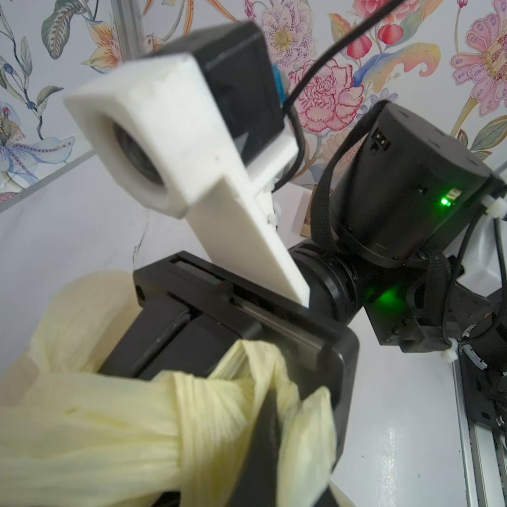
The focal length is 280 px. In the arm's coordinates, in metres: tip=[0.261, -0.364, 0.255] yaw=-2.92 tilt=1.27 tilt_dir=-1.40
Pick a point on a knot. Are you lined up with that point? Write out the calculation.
Knot: pixel (189, 417)
Spot straight below the gripper: (241, 504)
Gap right in the picture ≈ -0.028 m
Gap up in the picture ≈ -0.008 m (measured parallel to the ground, though from here the point appears above the landing spot)
Picture right, in the arm's axes = (cos(yaw), sin(yaw)) = (cos(-2.92), sin(-2.92)) = (-0.976, -0.220)
Picture up, in the arm's axes = (-sin(yaw), cos(yaw)) = (0.220, -0.976)
Move = gap right × picture right + gap up × picture up = -0.028 × (-0.976, -0.220) + (-0.008) × (0.220, -0.976) = (0.026, 0.014) m
Target = tip + move = (0.261, -0.364) + (0.026, 0.014) = (0.287, -0.350) m
Distance to move = √(0.026² + 0.014²) = 0.030 m
Lined up (within 0.02 m)? 0.030 ≥ 0.02, so no
